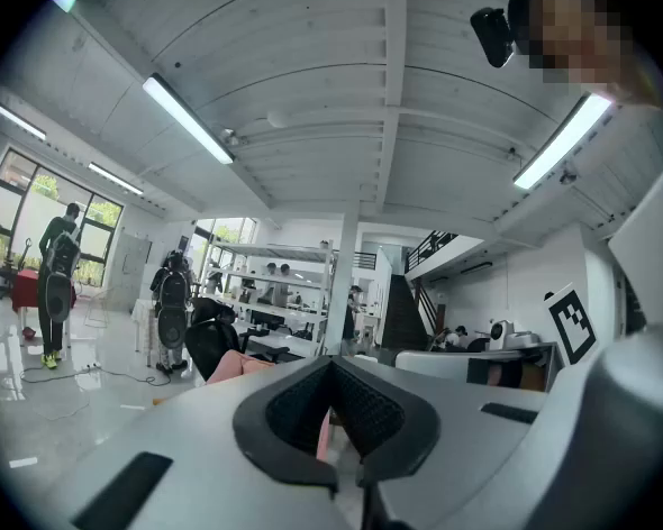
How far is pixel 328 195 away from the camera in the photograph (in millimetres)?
2554

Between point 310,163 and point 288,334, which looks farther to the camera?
point 288,334

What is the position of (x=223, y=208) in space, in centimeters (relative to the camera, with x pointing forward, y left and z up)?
(306.3, 223.1, 118.6)

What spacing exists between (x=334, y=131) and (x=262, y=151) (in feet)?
3.036

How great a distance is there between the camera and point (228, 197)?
2779 millimetres

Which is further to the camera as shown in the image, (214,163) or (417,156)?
(214,163)

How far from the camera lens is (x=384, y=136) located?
1.216 meters

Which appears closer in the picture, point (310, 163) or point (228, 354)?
point (228, 354)

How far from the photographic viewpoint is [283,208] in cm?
278.4

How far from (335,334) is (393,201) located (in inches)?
82.71

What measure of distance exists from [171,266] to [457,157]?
326.1 cm

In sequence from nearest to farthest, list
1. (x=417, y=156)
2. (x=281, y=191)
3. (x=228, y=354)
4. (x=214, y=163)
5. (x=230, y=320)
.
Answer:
1. (x=228, y=354)
2. (x=230, y=320)
3. (x=417, y=156)
4. (x=214, y=163)
5. (x=281, y=191)

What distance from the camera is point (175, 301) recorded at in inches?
56.24

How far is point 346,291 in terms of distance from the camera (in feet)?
7.566

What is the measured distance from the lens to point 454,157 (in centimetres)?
134.3

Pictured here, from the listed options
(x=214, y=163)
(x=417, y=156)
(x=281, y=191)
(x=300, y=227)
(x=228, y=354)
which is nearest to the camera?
(x=228, y=354)

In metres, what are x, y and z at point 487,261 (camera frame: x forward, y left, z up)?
(3.310, -3.794, 0.116)

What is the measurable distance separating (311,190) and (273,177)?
23.58 inches

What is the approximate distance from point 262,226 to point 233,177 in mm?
5859

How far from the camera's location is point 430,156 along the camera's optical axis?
1.442m

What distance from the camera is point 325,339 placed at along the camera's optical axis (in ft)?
7.265

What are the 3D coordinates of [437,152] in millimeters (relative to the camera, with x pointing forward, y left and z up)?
(1360, -1058, 1130)

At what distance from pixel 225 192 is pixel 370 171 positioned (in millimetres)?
2496
